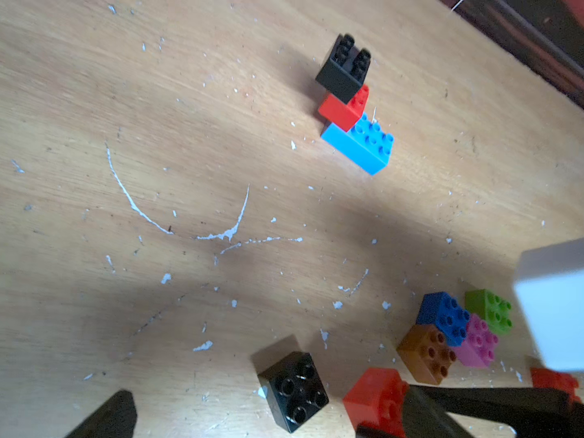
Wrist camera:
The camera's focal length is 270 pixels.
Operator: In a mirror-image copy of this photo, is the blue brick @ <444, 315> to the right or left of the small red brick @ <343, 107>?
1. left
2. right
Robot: 1
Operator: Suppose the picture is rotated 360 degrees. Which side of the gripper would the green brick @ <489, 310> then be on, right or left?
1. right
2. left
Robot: 1
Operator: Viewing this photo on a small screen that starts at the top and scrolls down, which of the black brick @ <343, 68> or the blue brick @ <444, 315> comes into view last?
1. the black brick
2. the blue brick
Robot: 2
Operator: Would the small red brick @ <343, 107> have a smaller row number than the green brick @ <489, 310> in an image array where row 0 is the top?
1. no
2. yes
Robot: 2
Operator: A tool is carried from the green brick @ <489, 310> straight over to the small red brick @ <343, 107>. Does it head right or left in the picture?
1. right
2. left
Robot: 2
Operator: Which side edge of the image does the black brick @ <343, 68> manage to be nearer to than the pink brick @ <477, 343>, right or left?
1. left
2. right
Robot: 1
